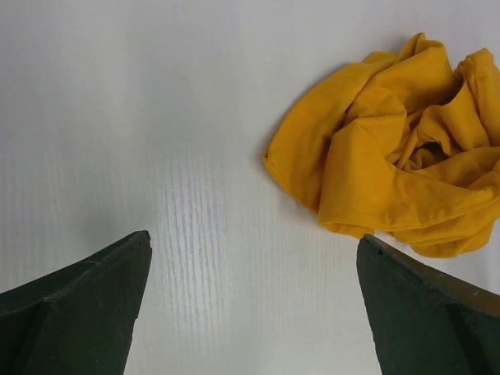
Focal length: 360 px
The cloth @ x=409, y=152 lies ahead of the gripper tips, along the gripper axis, by 15.0 centimetres.
Compared with the fingertips, the cloth sits off to the side by 14.0 centimetres to the right.
